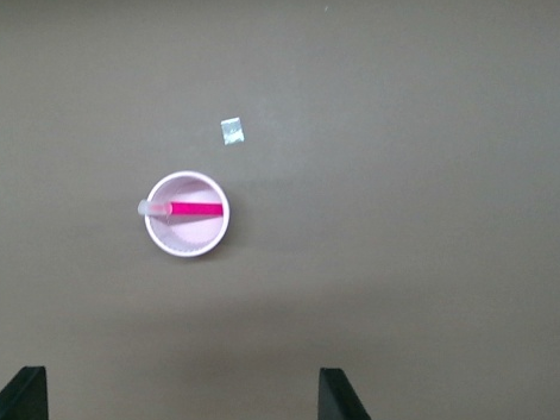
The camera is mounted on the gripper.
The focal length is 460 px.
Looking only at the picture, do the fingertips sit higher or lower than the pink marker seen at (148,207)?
Lower

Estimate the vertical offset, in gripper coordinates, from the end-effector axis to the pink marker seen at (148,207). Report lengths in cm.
Up by 3.0 cm

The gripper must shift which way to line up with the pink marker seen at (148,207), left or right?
Left

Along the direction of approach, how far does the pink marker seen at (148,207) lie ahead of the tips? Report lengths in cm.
~32.4 cm

